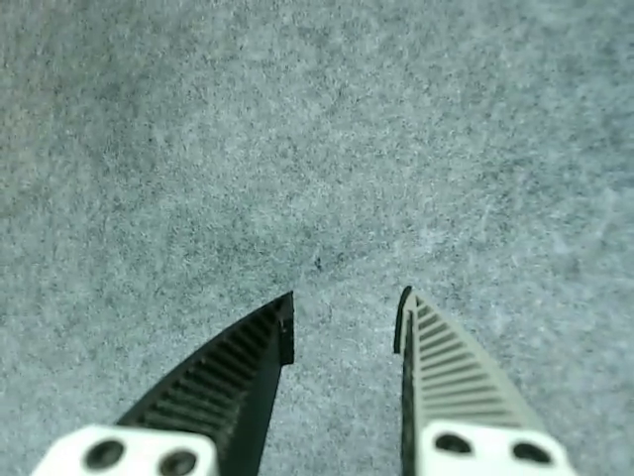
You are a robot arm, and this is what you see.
Guess how far the spot at pixel x=196, y=314 is from the lens. A rough figure will do. Use a full sentence.
The camera is separated from the spot at pixel x=196, y=314 by 189 millimeters.
Which one is closer up, the spot at pixel x=84, y=37 or the spot at pixel x=493, y=179? Use a full sentence.
Of the spot at pixel x=84, y=37 and the spot at pixel x=493, y=179, the camera is closer to the spot at pixel x=493, y=179.
please estimate depth for the spot at pixel x=83, y=169
A rough figure will do. Use a full sentence.
The z-distance from the camera to the spot at pixel x=83, y=169 is 194 millimeters.
What is the true 3D distance from the spot at pixel x=196, y=314 to the spot at pixel x=493, y=179? A rough figure will do. Use a full sentence.
From the spot at pixel x=196, y=314 to the spot at pixel x=493, y=179 it is 126 millimeters.
